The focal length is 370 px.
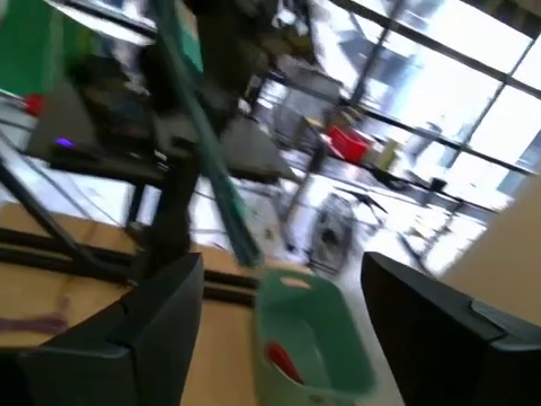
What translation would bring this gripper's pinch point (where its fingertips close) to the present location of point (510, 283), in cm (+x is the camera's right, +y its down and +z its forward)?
(17.1, 4.1, 16.6)

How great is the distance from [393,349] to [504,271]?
244mm

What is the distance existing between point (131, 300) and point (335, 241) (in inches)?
97.64

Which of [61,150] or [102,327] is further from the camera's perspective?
[61,150]

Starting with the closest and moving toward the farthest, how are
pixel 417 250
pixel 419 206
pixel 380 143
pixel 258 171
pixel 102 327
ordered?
1. pixel 102 327
2. pixel 258 171
3. pixel 380 143
4. pixel 417 250
5. pixel 419 206

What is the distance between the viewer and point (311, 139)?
299.1cm

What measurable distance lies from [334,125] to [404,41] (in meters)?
1.691

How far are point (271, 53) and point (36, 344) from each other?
0.573m

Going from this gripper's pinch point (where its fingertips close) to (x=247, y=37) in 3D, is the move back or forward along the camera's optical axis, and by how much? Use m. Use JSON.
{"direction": "forward", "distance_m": 0.153}

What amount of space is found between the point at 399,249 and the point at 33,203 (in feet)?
11.069

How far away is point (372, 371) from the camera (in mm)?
624

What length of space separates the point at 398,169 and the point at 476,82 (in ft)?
6.788

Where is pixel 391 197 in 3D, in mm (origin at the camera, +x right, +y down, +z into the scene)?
(1383, -59, 4249)

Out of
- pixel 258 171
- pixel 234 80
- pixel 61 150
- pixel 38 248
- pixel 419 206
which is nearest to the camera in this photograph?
pixel 234 80

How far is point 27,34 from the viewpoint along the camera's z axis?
284.0 centimetres

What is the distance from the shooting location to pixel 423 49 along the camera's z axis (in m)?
3.697

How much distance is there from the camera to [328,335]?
767 mm

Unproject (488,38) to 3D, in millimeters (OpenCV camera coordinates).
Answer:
(2175, -1641, 3719)

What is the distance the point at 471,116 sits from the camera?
4128mm

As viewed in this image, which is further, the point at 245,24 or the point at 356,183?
the point at 356,183

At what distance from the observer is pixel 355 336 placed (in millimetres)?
693

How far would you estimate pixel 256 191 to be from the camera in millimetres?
3284

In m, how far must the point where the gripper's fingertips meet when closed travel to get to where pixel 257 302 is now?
0.650

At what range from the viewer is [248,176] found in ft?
3.748

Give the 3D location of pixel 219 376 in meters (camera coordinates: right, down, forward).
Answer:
(-0.091, 0.307, 0.641)

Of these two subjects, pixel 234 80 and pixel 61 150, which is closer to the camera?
pixel 234 80

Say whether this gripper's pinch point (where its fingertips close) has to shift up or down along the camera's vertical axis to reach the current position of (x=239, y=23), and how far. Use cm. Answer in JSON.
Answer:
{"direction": "up", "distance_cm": 15.0}
